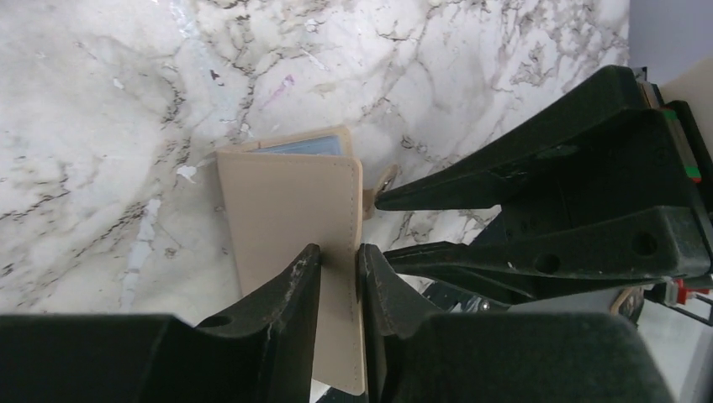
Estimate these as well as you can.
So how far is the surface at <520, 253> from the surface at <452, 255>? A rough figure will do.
Roughly 0.03 m.
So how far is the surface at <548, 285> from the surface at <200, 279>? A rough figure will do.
Roughly 0.17 m.
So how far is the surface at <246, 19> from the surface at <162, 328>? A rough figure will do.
Roughly 0.17 m.
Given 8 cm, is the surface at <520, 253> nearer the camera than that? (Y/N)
N.
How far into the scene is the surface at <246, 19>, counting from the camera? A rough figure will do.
Roughly 0.17 m.
